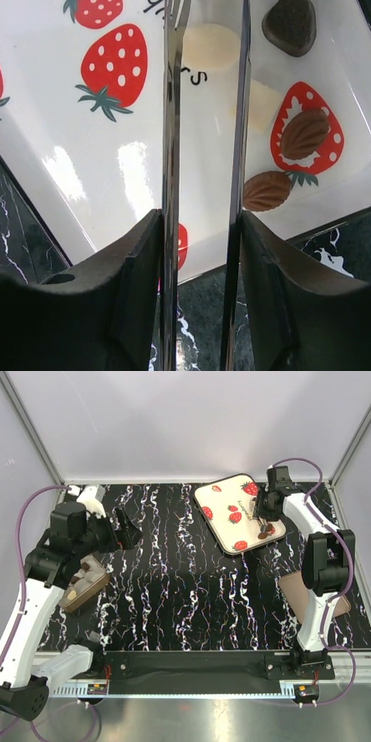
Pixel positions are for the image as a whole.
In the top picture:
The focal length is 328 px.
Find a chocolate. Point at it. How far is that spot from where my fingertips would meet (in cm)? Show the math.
Where the fingertips would meet: pixel (199, 217), depth ≈ 14.9 cm
Chocolate: pixel (290, 24), depth ≈ 18.5 cm
Forward = object depth - fingertip depth = 18.5 - 14.9 = 3.6 cm
Right of the fingertips ≈ 5.1 cm
Down from the fingertips ≈ -10.5 cm
Distance = √(forward² + right² + down²) = √(3.6² + 5.1² + (-10.5)²) = 12.2 cm
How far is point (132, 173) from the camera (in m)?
0.241
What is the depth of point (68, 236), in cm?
25.7
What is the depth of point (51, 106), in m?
0.237
